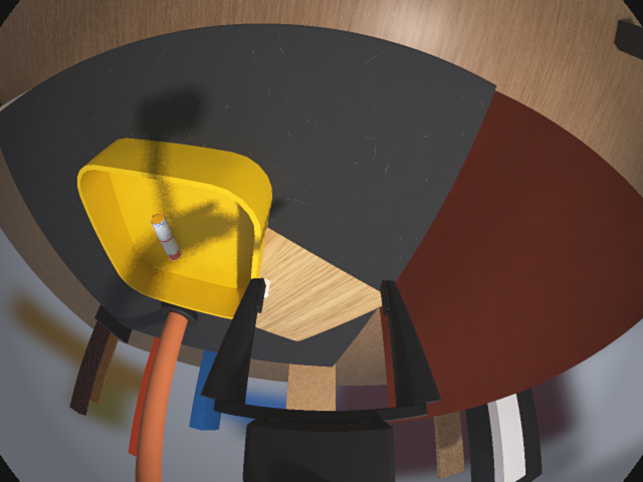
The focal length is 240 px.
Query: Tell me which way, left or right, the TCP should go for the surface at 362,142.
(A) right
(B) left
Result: (A)
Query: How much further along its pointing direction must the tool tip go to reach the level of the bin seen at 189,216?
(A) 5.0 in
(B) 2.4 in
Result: (A)
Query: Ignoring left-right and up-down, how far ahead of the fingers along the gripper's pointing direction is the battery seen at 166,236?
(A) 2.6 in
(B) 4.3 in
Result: (B)
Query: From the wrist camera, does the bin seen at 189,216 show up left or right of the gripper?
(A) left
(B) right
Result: (A)
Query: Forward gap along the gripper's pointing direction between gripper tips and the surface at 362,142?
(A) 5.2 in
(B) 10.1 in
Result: (A)
